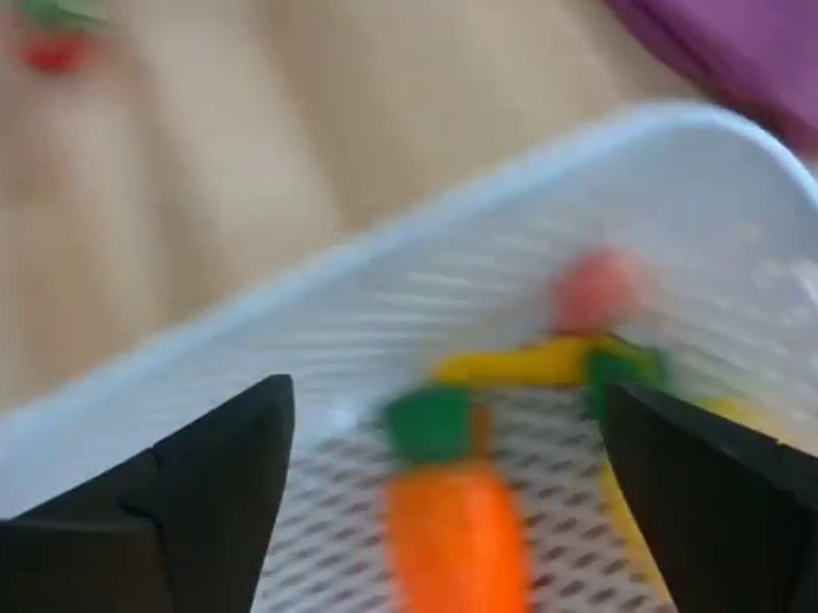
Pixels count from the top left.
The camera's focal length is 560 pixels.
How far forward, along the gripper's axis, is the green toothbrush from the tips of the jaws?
I can't see the green toothbrush here.
